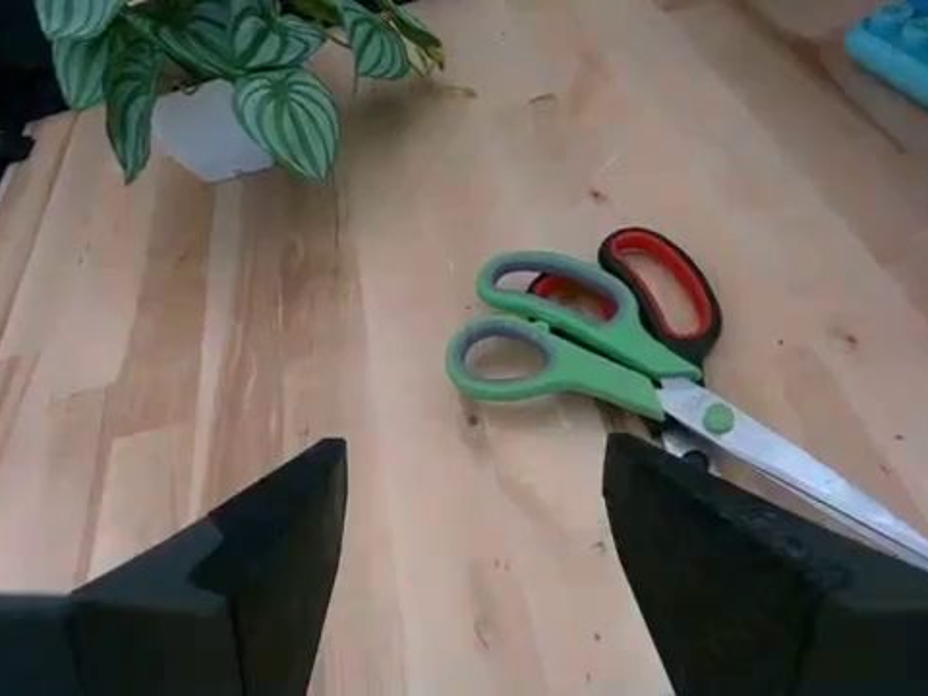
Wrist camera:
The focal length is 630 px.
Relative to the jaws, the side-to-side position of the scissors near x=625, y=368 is 7.1 centimetres right.
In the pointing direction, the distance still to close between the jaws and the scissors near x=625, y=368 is 12.8 centimetres.
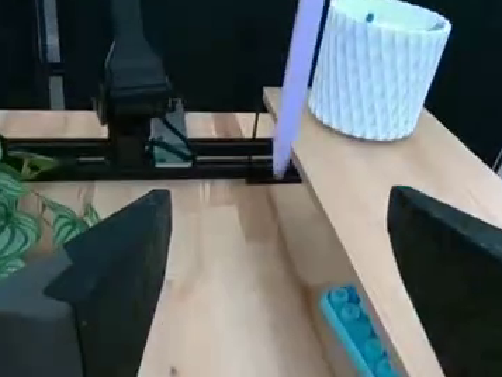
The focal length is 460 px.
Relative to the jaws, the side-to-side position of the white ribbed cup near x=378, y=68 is 12.4 centimetres right.
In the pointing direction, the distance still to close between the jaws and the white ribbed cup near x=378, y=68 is 32.6 centimetres.
